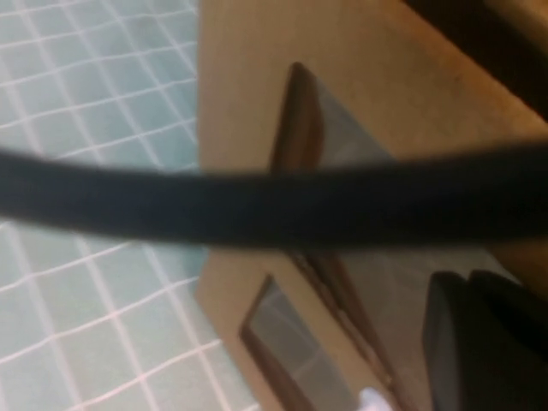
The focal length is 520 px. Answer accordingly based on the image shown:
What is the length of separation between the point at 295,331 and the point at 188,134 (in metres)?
0.24

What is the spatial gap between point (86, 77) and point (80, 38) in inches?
2.09

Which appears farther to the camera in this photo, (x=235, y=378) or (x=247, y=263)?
(x=235, y=378)

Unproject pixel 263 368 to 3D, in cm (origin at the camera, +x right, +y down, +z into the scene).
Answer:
(-0.2, 9.4, 30.9)

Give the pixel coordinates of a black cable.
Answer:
(257, 210)

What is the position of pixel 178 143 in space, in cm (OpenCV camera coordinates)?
(-7.5, -5.8, 43.9)

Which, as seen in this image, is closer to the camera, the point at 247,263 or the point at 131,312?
the point at 247,263

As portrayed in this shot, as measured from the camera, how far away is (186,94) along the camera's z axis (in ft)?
1.56

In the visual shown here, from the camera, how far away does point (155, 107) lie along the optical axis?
1.503 feet

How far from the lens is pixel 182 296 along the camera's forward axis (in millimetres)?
361

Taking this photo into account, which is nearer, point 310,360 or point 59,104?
point 310,360

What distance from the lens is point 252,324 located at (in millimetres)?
301

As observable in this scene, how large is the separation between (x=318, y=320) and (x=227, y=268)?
86 millimetres

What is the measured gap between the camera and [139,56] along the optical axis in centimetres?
49.3

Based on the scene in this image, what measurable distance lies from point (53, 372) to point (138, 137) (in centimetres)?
20.0

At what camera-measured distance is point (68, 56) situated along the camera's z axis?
0.47 metres

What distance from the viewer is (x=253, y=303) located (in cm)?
28.3

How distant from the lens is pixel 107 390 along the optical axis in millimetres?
318
